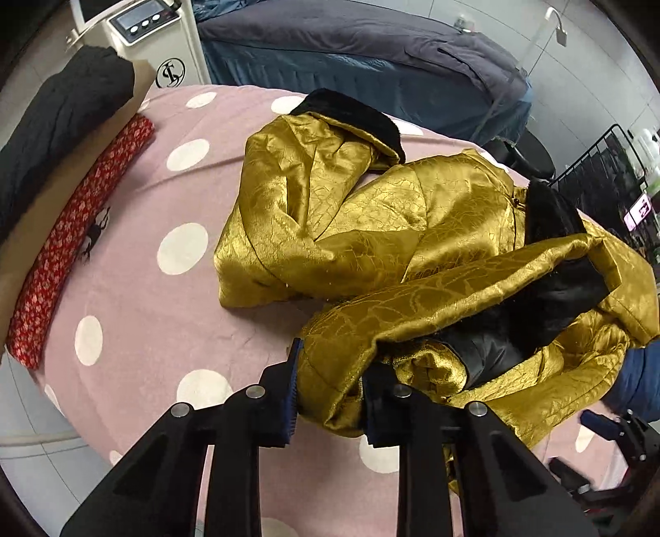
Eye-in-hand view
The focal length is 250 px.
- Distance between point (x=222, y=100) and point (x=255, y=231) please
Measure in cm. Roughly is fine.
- 43 centimeters
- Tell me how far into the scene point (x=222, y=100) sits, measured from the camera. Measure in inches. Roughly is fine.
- 15 inches
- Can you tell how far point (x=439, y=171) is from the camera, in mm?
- 273 millimeters
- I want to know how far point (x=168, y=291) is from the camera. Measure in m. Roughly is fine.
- 0.25 meters
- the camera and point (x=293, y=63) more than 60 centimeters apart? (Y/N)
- Y
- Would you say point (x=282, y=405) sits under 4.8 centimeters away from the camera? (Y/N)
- N
